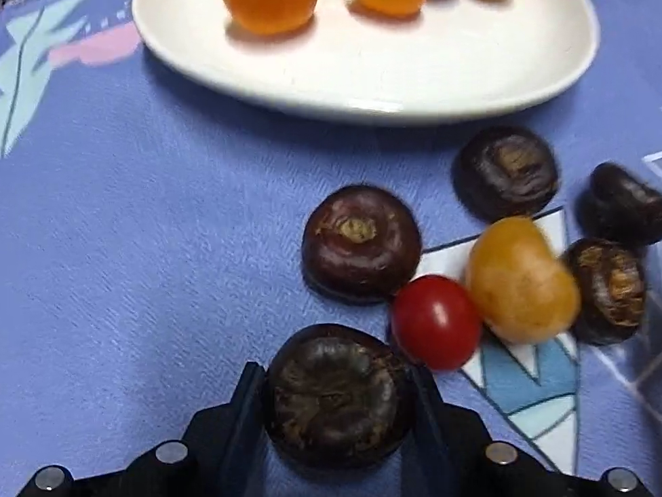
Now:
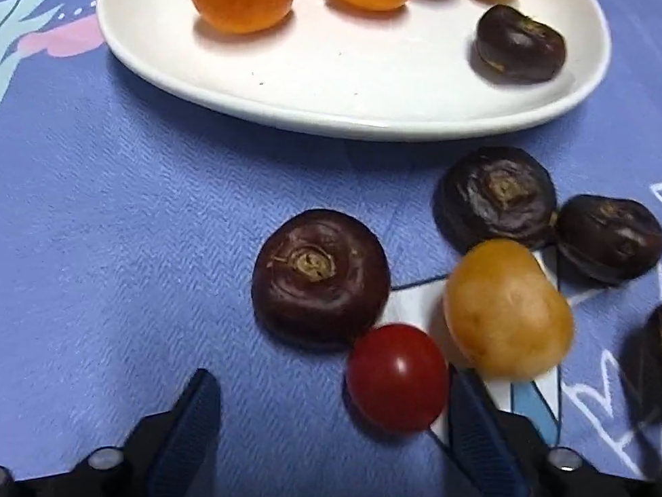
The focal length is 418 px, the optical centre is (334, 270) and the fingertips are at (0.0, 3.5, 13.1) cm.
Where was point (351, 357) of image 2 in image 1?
[393, 308]
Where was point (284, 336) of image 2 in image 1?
[333, 293]
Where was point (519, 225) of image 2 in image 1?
[528, 190]
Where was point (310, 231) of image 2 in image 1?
[351, 201]
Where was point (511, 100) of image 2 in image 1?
[515, 84]
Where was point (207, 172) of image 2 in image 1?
[249, 160]
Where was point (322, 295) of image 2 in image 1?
[366, 253]
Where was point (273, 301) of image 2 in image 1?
[323, 261]
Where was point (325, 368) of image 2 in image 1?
[369, 321]
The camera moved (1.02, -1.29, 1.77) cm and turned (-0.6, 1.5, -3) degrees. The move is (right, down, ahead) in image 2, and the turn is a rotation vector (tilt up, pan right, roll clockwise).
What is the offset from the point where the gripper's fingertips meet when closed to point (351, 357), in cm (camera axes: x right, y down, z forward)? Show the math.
Same point in image 1: (393, 308)
Lens distortion: small
Corrected for the turn = (393, 308) rotated by (0.6, -1.5, 3) degrees = (380, 306)
Parallax in y = 306 − 357 = -51 px
Pixels from centre = 306 − 270 = 36 px
Depth = (focal length × move down − pixels from centre × move ahead) / parallax = (418 × (-1.29) − 36 × 1.77) / (-51) = (-539.22 − 63.72) / (-51) = -602.94 / (-51) = 11.8 cm
Right of the camera = (x − centre x) × depth / focal length = (351 − 334) × 11.8 / 418 = 0.5 cm
Down from the camera = (y − centre y) × depth / focal length = (357 − 270) × 11.8 / 418 = 2.5 cm
Offset = (right, down, depth) − fingertips = (0.5, 2.5, 11.8) − (0.0, 3.5, 13.1) = (0.5, -1.0, -1.3) cm
Between the fingers? maybe
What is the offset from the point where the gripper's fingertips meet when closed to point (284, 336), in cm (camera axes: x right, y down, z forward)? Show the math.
Same point in image 1: (333, 293)
Lens distortion: small
Corrected for the turn = (333, 293) rotated by (0.6, -1.5, 3) degrees = (321, 288)
Parallax in y = 288 − 336 = -48 px
Pixels from centre = 288 − 270 = 18 px
Depth = (focal length × move down − pixels from centre × move ahead) / parallax = (418 × (-1.29) − 18 × 1.77) / (-48) = (-539.22 − 31.86) / (-48) = -571.08 / (-48) = 11.9 cm
Right of the camera = (x − centre x) × depth / focal length = (284 − 334) × 11.9 / 418 = -1.4 cm
Down from the camera = (y − centre y) × depth / focal length = (336 − 270) × 11.9 / 418 = 1.9 cm
Offset = (right, down, depth) − fingertips = (-1.4, 1.9, 11.9) − (0.0, 3.5, 13.1) = (-1.4, -1.6, -1.2) cm
Between the fingers? no
